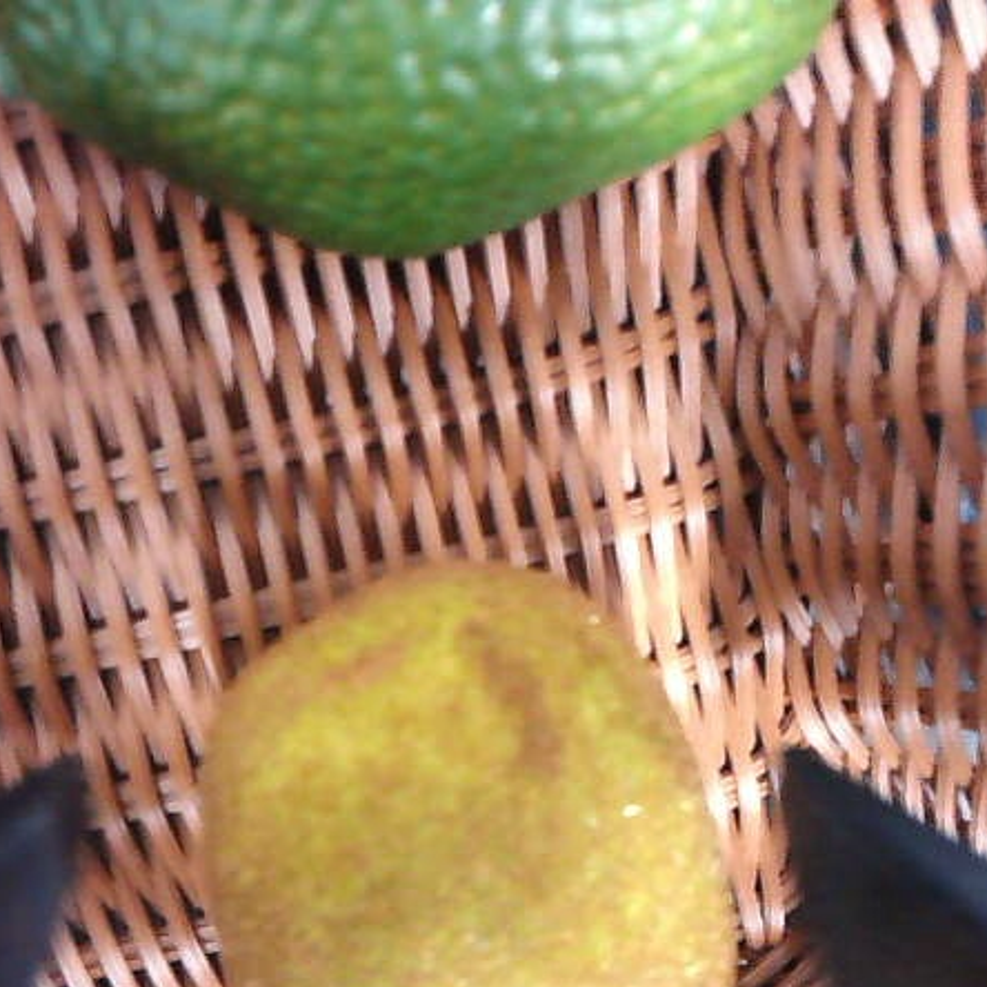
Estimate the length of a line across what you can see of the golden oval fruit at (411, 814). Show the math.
Actual size: about 5.3 cm
Edge pixels: (203, 814), (708, 814)
Size in pixels = 708 - 203 = 505 px
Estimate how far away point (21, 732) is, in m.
0.136
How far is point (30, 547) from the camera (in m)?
0.132
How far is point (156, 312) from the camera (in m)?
0.128
